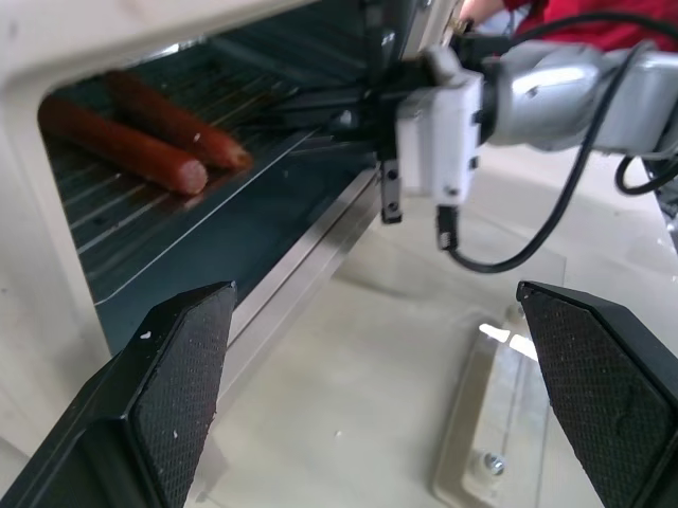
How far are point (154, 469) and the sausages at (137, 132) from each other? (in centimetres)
17.8 centimetres.
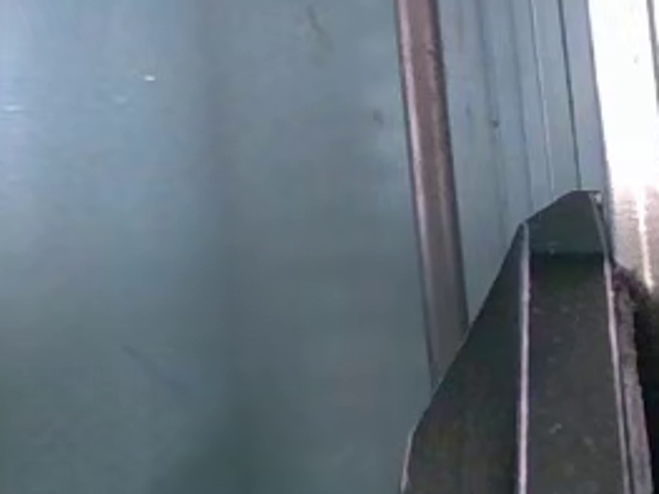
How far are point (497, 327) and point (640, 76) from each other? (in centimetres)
2.3 centimetres.
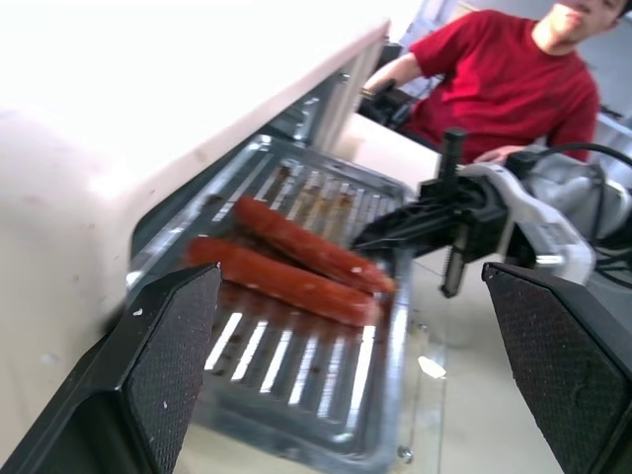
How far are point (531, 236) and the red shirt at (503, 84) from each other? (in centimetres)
101.5 centimetres.
